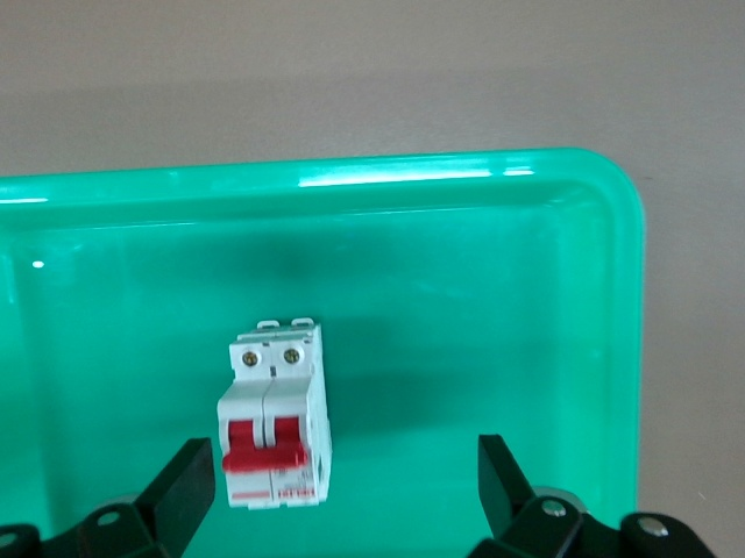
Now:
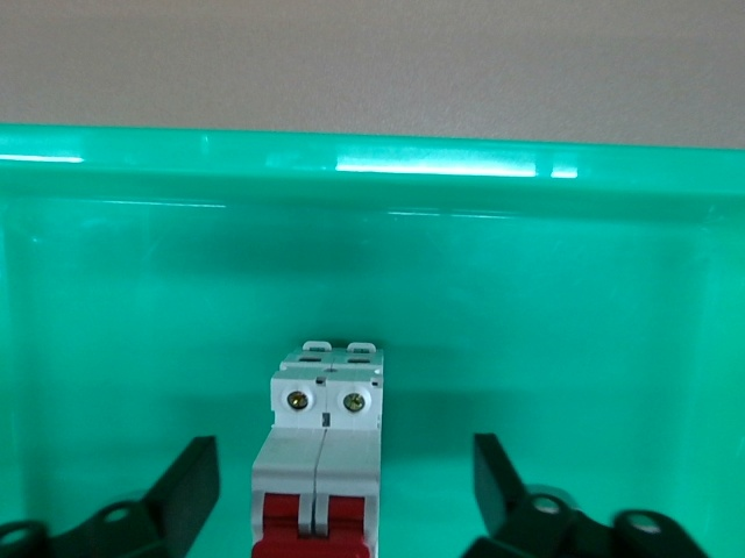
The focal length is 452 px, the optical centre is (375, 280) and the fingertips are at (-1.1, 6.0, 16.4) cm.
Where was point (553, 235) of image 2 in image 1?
[440, 222]
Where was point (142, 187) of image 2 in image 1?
[119, 215]
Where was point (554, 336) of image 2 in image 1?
[451, 299]
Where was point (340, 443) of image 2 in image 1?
[282, 384]
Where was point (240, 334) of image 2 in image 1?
[208, 322]
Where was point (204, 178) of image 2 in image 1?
[167, 203]
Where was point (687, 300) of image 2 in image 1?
[548, 261]
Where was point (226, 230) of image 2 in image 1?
[189, 242]
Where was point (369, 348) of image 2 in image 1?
[308, 321]
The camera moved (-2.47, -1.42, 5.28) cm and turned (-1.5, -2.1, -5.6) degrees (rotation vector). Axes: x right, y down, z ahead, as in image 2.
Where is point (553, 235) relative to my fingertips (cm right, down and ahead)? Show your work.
Match in image 1: (440, 222)
Lens distortion: small
Corrected for the turn = (440, 222) rotated by (1.5, 2.1, 5.6) degrees = (463, 217)
Shift in x = 463 - 553 = -90 px
Pixels from centre = 463 - 375 = 88 px
Depth = (focal length * move right - pixels from centre * move ahead) / shift = (452 * (-2.47) - 88 * 5.28) / (-90) = (-1116.44 - 464.64) / (-90) = -1581.08 / (-90) = 17.6 cm
Right of the camera = (x - centre x) * depth / focal length = (553 - 375) * 17.6 / 452 = 6.9 cm
Down from the camera = (y - centre y) * depth / focal length = (235 - 280) * 17.6 / 452 = -1.8 cm
From the fingertips = (right, down, depth) - fingertips = (6.9, -1.8, 17.6) - (-1.1, 6.0, 16.4) = (8.0, -7.8, 1.2) cm
Is that point where the fingertips would close? no
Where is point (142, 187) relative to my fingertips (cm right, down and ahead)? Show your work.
Match in image 1: (119, 215)
Lens distortion: small
Corrected for the turn = (119, 215) rotated by (1.5, 2.1, 5.6) degrees = (147, 181)
Shift in y = 181 - 187 = -6 px, too small to triangulate
Estimated depth ~ 16.1 cm
Right of the camera = (x - centre x) * depth / focal length = (142 - 375) * 16.1 / 452 = -8.3 cm
Down from the camera = (y - centre y) * depth / focal length = (187 - 280) * 16.1 / 452 = -3.3 cm
From the fingertips = (right, down, depth) - fingertips = (-8.3, -3.3, 16.1) - (-1.1, 6.0, 16.4) = (-7.2, -9.3, -0.3) cm
Is that point where the fingertips would close? no
